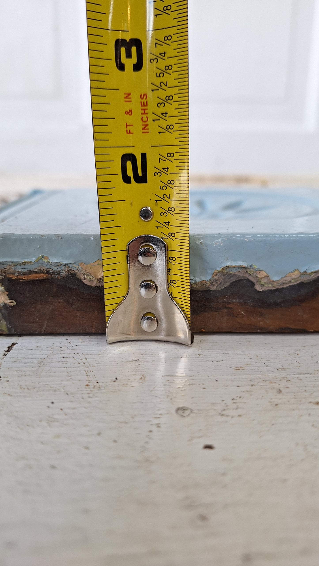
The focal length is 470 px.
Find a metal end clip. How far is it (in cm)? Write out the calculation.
Location: (148, 299)
Edges: (145, 235), (151, 339)
Size in the image = √((151 - 145)² + (339 - 235)²) = 104 px
Real size ≈ 2.7 cm
Depth = focal length · real size / size in the image = 470 · 2.7 / 104 = 12.2 cm
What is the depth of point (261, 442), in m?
0.092
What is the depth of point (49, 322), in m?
0.131
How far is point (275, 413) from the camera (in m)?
0.099
